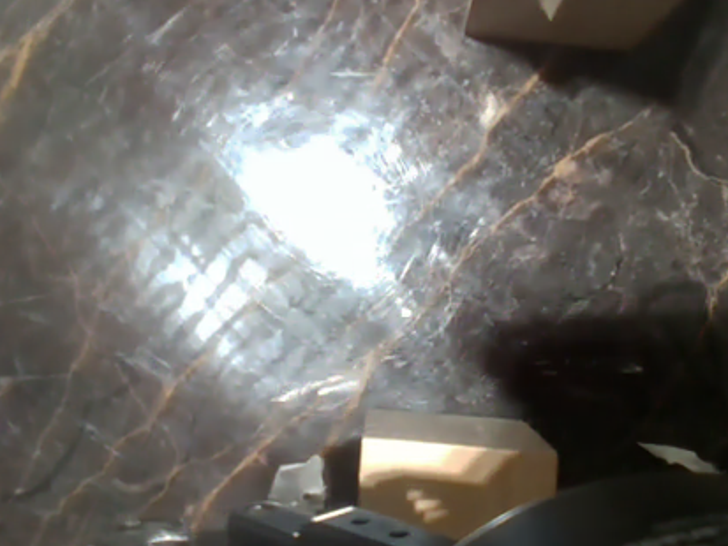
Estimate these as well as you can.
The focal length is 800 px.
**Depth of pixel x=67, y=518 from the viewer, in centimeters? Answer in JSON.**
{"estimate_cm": 24.7}

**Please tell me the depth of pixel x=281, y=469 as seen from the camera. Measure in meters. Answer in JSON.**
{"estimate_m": 0.229}

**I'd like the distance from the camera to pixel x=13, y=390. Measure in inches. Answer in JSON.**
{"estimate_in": 9.8}

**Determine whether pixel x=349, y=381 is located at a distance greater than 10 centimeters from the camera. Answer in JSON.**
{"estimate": true}

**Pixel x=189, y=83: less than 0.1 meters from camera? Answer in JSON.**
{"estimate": false}

